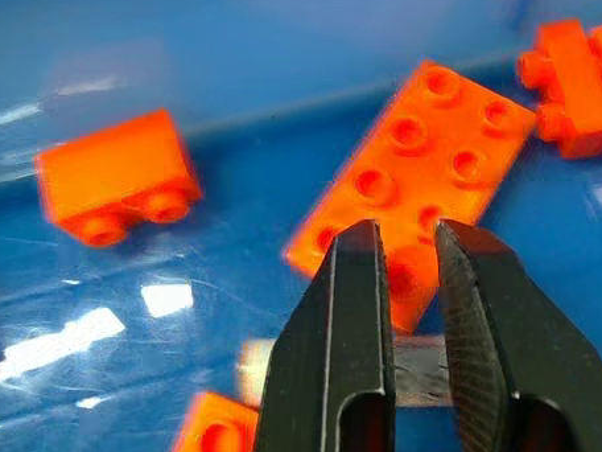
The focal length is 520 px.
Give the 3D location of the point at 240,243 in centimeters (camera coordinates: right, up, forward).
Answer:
(-1.4, -0.4, 12.7)

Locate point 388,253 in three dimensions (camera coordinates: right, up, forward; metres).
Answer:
(0.019, -0.006, 0.112)

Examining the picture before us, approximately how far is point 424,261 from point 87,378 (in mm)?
80

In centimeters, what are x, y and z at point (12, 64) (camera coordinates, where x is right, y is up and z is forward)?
(-5.7, 3.2, 10.3)

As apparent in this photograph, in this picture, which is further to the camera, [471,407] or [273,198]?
[273,198]

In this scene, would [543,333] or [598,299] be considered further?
[598,299]

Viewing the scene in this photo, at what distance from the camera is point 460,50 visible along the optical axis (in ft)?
0.429

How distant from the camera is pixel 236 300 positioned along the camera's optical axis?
4.85 inches

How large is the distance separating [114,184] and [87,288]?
0.086 ft

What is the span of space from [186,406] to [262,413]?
61 mm

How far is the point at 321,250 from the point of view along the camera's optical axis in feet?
0.383

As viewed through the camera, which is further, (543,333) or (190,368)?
(190,368)

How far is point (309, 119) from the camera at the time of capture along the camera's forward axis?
0.432ft

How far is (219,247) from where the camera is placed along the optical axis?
127mm

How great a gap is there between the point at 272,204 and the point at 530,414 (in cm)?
8.1

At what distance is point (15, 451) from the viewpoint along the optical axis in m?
0.117

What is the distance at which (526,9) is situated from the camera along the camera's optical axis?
126 mm

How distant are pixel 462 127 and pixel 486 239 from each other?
0.047 metres

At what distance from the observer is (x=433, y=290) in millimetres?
106

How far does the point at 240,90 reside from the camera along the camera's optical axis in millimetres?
124

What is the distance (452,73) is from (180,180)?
2.75 inches
